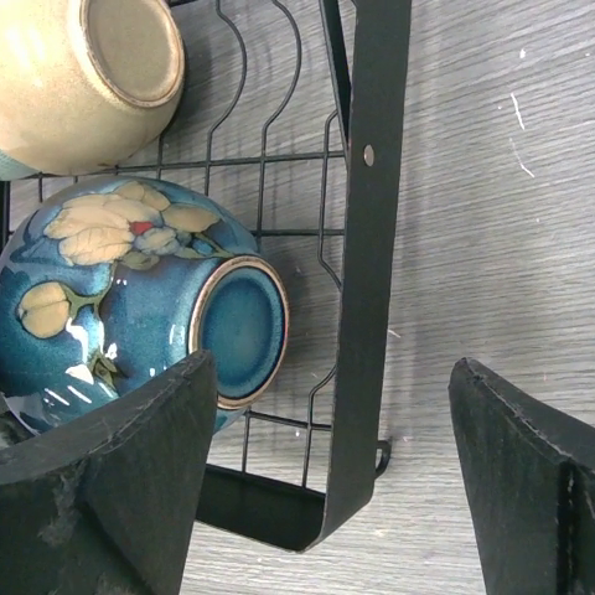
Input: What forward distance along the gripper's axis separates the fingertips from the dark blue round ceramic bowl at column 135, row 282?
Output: ~4 cm
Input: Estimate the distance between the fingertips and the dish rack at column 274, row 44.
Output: ~21 cm
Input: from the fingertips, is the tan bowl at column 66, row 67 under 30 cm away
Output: yes
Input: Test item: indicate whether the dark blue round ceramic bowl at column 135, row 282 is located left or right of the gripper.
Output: left
